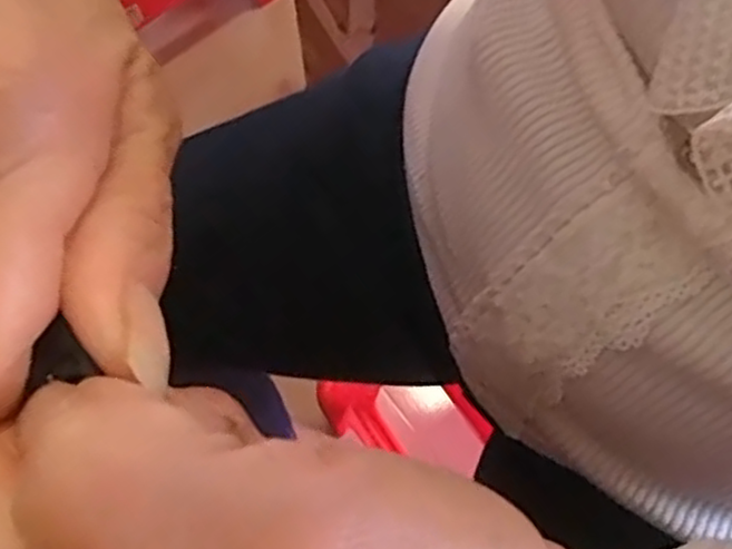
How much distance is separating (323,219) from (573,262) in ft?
0.73

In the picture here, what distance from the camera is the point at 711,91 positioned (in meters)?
0.20

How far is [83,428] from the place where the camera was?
0.10 m

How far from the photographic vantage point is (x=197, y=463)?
9.4cm

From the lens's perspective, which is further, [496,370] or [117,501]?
[496,370]

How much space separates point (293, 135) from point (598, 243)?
0.826ft

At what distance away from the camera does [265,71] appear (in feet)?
3.75

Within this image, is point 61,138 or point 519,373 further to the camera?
point 519,373

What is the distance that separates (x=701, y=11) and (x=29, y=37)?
0.516 feet

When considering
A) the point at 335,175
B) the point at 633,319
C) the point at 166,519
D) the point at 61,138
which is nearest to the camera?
the point at 166,519

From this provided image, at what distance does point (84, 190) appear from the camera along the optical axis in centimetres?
12.2

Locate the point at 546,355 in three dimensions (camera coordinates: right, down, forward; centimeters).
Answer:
(6.5, 3.0, 28.1)

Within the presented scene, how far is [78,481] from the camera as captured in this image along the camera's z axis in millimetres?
92

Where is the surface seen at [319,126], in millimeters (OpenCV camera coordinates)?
(-28, -87, 469)

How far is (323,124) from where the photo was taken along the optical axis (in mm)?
468

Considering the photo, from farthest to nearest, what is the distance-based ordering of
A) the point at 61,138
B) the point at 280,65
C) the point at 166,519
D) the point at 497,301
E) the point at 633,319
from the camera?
the point at 280,65 > the point at 497,301 > the point at 633,319 > the point at 61,138 > the point at 166,519

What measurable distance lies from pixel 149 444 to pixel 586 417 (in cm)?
22.1

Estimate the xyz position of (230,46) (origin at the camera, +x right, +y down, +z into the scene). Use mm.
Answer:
(-198, -329, 1161)

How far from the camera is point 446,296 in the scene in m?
0.34

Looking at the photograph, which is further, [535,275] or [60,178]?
[535,275]

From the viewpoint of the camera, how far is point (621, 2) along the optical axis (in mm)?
223

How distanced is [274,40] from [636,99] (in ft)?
3.22

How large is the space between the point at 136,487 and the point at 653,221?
205 millimetres
